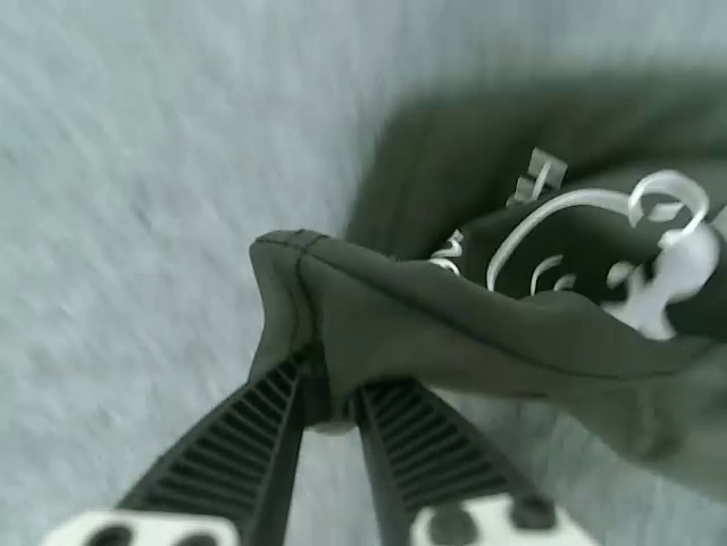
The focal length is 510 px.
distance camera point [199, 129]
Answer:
23 centimeters
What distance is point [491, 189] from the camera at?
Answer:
24 centimeters
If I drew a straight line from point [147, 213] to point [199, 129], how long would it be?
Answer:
5 centimeters
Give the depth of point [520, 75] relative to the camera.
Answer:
23 centimeters
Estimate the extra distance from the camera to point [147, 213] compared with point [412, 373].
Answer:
12 centimeters
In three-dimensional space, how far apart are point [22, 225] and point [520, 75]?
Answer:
24 centimeters
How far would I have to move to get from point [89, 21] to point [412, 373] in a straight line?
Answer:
22 centimeters
